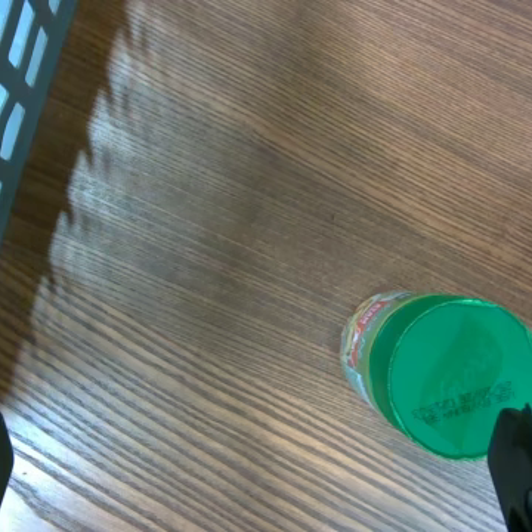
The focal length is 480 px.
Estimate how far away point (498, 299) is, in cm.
27.9
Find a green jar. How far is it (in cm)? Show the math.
Pixel: (439, 356)
Endpoints: (387, 419), (499, 307)
Size in pixels = √((499 - 387)² + (419 - 307)²) = 158 px
Physical size ≈ 6.4 cm
Depth = focal length × physical size / size in pixels = 480 × 6.4 / 158 = 19.4 cm
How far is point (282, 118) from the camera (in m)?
0.277
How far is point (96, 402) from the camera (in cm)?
26.9
